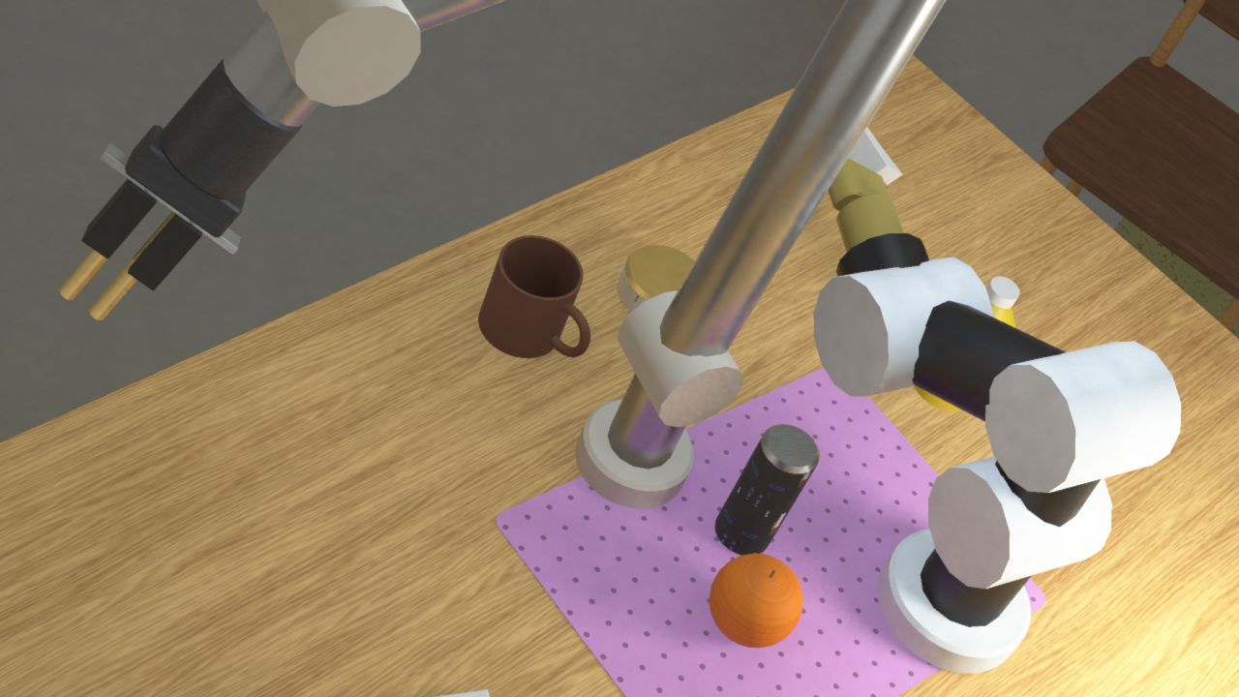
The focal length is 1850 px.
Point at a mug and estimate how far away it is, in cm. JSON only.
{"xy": [527, 314], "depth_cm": 169.8}
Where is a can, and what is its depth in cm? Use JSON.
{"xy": [767, 489], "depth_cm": 158.9}
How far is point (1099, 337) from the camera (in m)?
2.002
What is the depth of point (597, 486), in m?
1.653
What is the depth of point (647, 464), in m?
1.646
